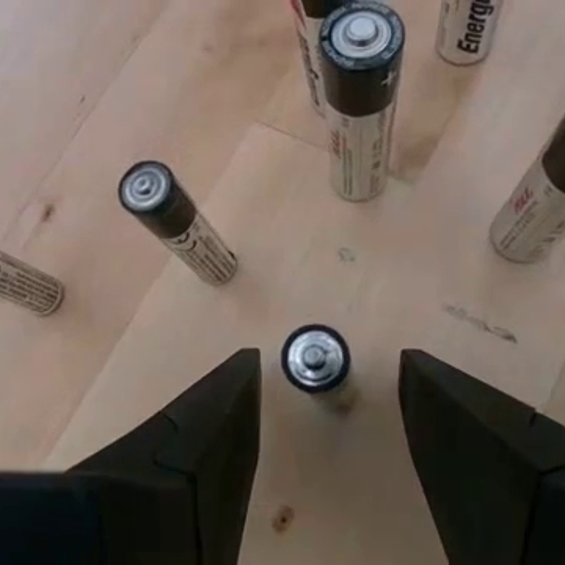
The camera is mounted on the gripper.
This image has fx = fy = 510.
Someone sharing the camera's viewpoint is told to glance toward the dark battery @ <154, 198>. With 12 o'clock straight ahead, should they glance nearer 3 o'clock or 9 o'clock?
9 o'clock.
Would pushing the dark battery @ <154, 198> to the right, as seen from the camera, move it toward the silvery battery @ <364, 29>?
Yes.
If the image were displayed upside down on a monitor, which of the silvery battery @ <364, 29> or the dark battery @ <154, 198> would a viewer see further down the screen?
The silvery battery.
